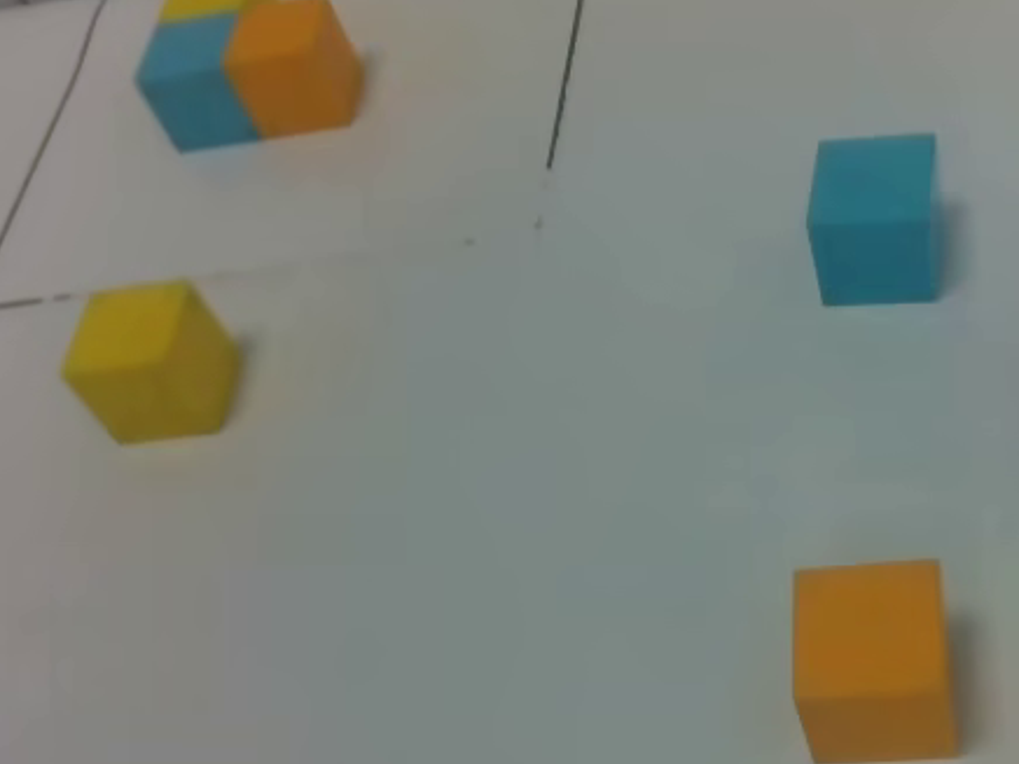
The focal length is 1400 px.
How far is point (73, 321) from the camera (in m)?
0.565
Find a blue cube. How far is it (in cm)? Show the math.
Position in the image: (875, 199)
Edges: (871, 140), (878, 303)
Span in pixels = √((878 − 871)² + (303 − 140)²) = 163 px
True span ≈ 5.4 cm
Distance from the camera = focal length × true span / span in pixels = 1400 × 5.4 / 163 = 46.4 cm
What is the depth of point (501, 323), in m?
0.517
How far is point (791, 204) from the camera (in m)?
0.526
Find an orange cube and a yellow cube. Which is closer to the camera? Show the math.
Orange cube: at (875, 678), depth ≈ 35.8 cm
Yellow cube: at (153, 363), depth ≈ 48.4 cm
Comparison: 35.8 < 48.4
Closer to the camera: orange cube
